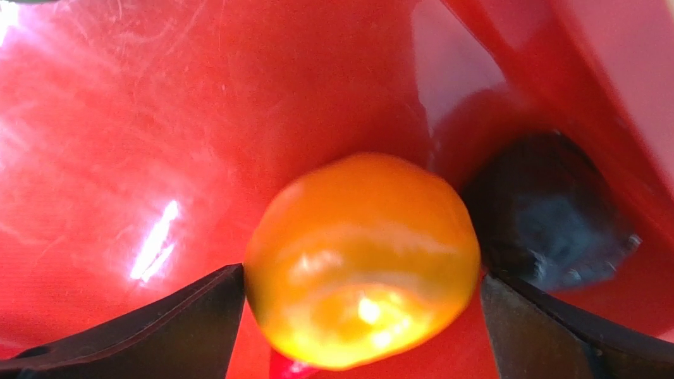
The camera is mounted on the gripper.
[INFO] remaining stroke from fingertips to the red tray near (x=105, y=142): 3 cm
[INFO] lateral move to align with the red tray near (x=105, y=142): left: 9 cm
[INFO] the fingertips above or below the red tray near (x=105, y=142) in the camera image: below
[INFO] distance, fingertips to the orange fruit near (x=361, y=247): 3 cm
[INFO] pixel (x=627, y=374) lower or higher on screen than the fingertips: lower
